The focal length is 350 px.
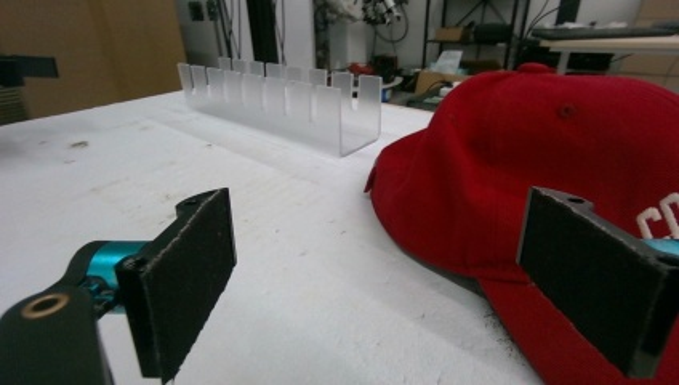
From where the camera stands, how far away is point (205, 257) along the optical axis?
8.2cm

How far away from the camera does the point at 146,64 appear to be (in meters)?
1.821

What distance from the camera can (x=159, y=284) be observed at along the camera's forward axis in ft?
0.207

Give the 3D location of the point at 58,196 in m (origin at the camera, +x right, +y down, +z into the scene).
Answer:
(-0.232, 0.003, 0.286)

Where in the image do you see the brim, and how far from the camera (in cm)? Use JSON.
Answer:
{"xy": [562, 337], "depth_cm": 14.4}

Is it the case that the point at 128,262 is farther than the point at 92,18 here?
No

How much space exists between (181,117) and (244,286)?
0.361 metres

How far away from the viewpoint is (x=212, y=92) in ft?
1.463

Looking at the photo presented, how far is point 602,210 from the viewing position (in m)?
0.153

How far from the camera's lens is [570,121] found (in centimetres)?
16.5

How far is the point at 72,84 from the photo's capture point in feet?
5.425

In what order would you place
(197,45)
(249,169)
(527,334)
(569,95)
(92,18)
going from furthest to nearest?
(197,45) > (92,18) > (249,169) > (569,95) > (527,334)

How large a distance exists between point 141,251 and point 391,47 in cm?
371.8

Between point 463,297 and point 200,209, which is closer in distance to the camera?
point 200,209

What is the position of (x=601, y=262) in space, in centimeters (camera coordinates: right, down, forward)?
(5.4, 1.4, 7.1)

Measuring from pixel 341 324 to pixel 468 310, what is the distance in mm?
64

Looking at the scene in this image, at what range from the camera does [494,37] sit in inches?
105.78
